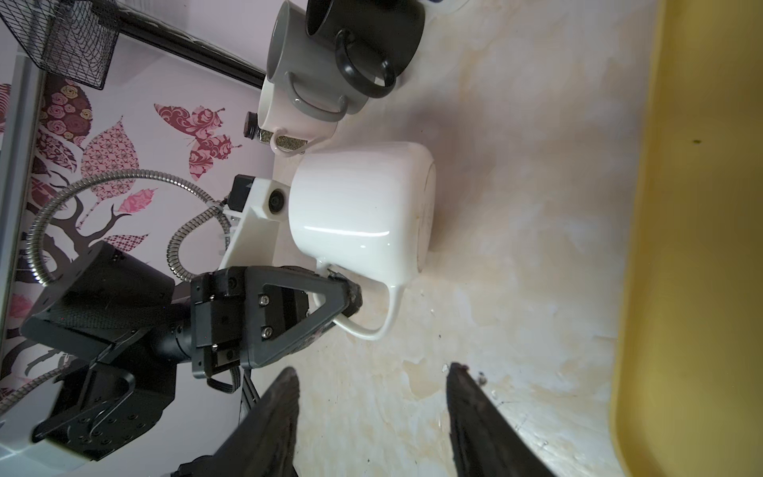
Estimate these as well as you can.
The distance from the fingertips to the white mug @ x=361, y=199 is 8.5 centimetres.
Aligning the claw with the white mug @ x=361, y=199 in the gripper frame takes 0.3 centimetres left and 3.3 centimetres up.
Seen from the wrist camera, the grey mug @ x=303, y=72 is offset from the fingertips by 7.1 centimetres left.
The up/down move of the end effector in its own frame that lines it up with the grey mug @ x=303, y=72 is 9.7 centimetres up.
